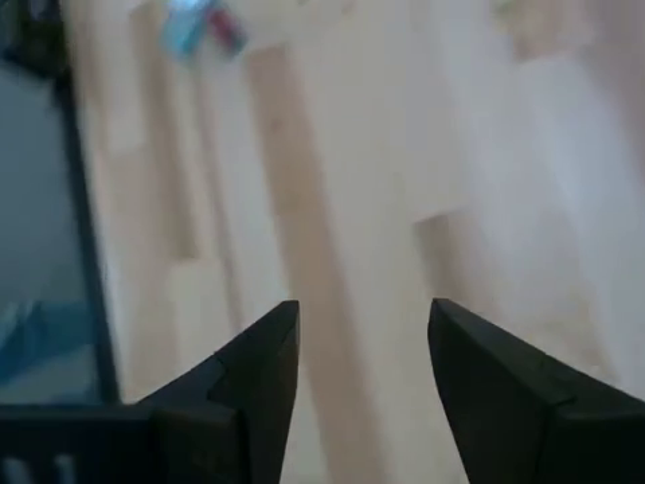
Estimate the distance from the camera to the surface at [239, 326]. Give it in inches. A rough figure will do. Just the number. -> 12
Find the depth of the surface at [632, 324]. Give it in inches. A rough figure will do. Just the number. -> 10
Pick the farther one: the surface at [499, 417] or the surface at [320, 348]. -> surface at [320, 348]
